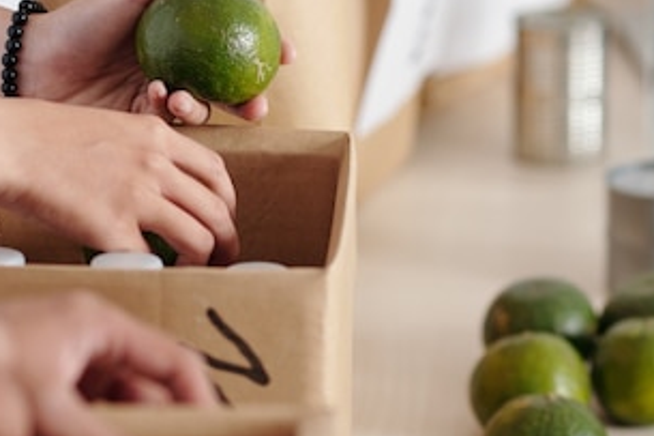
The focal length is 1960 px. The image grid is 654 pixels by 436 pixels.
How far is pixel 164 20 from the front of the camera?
3.56ft

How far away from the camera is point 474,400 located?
1.37 metres

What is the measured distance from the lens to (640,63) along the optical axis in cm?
242

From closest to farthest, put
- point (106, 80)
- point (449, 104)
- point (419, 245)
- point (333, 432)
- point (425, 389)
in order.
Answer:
point (333, 432) → point (106, 80) → point (425, 389) → point (419, 245) → point (449, 104)

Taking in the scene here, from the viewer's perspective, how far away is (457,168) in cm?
205

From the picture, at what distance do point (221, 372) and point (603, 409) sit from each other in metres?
0.58

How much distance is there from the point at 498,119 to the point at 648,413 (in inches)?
35.0

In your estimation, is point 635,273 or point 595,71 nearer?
point 635,273

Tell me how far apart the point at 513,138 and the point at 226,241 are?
112cm

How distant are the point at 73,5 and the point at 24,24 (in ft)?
0.16

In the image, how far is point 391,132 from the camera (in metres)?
1.91

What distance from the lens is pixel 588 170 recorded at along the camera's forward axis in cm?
205

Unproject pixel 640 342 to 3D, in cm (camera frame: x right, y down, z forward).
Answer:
(22, 9, 137)

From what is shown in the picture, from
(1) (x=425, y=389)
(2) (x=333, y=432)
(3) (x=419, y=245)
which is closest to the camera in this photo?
(2) (x=333, y=432)

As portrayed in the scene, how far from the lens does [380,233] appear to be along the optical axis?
1854mm

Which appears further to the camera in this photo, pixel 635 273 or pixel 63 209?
pixel 635 273

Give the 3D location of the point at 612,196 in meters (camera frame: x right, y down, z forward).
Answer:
(0.24, -0.02, 1.64)

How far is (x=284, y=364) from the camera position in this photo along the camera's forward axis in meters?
0.88

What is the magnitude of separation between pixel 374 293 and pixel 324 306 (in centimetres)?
83

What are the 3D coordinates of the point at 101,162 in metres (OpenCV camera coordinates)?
(-0.11, -0.03, 0.97)

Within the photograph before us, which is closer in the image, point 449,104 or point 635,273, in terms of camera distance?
point 635,273

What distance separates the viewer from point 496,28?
2.22m

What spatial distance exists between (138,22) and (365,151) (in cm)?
74
